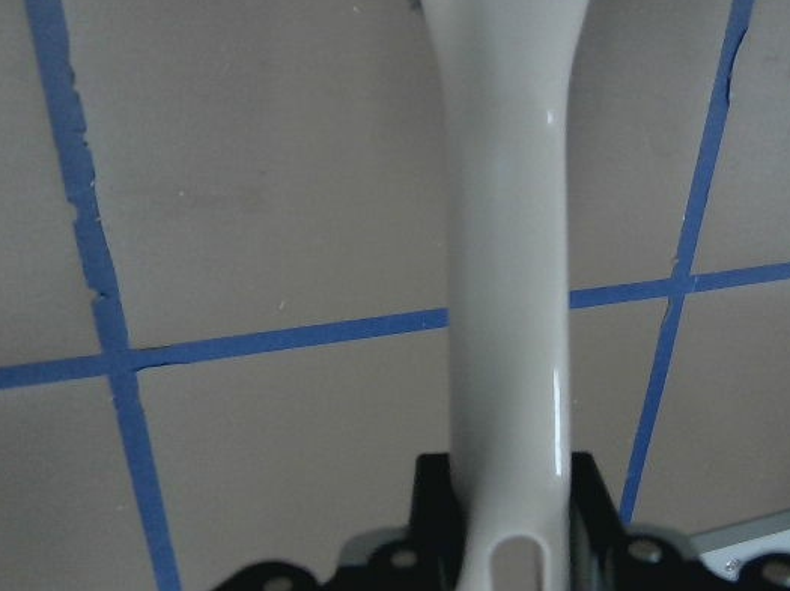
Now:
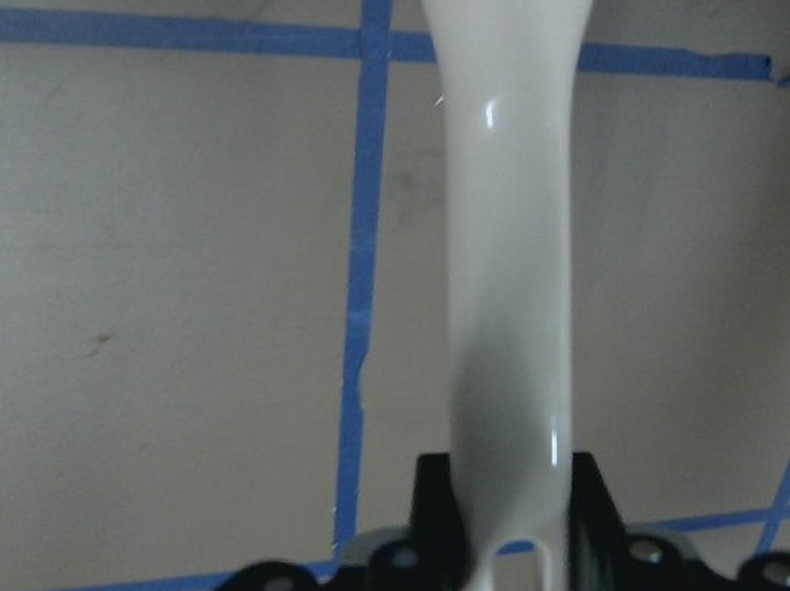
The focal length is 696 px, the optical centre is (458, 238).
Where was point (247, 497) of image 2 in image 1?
[614, 204]
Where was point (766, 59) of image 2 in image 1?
out of view
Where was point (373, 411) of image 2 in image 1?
[739, 105]
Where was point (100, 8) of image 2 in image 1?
out of view
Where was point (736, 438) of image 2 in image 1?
out of view
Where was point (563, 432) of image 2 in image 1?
moved
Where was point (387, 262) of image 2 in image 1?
out of view
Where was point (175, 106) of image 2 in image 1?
out of view
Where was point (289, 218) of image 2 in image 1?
out of view
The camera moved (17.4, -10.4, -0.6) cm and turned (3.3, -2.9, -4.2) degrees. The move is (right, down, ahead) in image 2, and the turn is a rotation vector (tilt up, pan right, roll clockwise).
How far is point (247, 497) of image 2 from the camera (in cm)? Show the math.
In image 1: (614, 204)
Lens distortion: small
Without the rotation = (614, 204) rotated by (-3.3, 2.9, 4.2) degrees = (652, 257)
Disparity in x = 652 - 247 = 405 px
Pixels from centre = 652 - 458 = 194 px
Depth = (focal length × move right - pixels from centre × move ahead) / disparity = (696 × 17.4 - 194 × (-0.6)) / 405 = (12110.4 - (-116.4)) / 405 = 12226.8 / 405 = 30.2 cm
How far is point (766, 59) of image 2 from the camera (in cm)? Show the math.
In image 1: out of view, so can't triangulate
Estimated depth ≈ 26.7 cm
